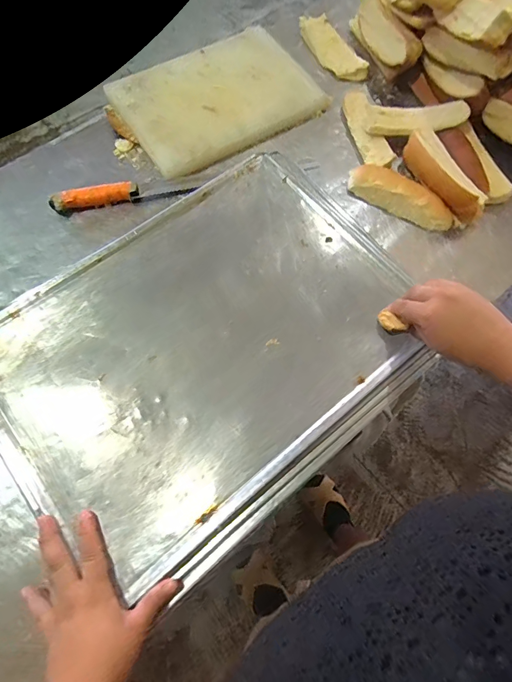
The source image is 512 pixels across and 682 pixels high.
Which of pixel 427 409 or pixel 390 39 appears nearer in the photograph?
pixel 390 39

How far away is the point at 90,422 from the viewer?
39.8cm

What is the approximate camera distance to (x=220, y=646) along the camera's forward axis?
3.406 ft

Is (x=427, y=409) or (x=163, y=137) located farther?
(x=427, y=409)

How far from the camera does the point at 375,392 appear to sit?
0.416 metres

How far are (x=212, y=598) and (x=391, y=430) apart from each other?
72.9 cm

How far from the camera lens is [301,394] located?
0.417m

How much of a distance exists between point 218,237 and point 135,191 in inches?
6.30

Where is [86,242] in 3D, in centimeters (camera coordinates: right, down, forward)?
(-23.2, -13.4, 52.3)

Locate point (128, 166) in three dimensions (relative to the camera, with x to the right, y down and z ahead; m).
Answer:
(-0.190, -0.262, 0.573)

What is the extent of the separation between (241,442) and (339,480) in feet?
3.026

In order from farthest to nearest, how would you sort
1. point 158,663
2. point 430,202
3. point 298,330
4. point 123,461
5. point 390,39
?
point 158,663, point 390,39, point 430,202, point 298,330, point 123,461

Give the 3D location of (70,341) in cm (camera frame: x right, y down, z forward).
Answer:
(-21.0, 0.0, 43.4)

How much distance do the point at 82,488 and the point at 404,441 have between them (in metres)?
1.110

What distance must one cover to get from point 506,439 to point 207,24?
2332mm

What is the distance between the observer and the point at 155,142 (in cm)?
57.3

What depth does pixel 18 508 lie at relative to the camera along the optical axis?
0.407 m

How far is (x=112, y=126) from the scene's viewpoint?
0.591 meters

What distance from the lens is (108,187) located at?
1.767 ft

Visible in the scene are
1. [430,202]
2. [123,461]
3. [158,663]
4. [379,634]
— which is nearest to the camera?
[379,634]

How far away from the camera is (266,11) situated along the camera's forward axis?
80.25 inches

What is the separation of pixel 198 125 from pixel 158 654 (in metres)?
1.244

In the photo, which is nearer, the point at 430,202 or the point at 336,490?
the point at 430,202
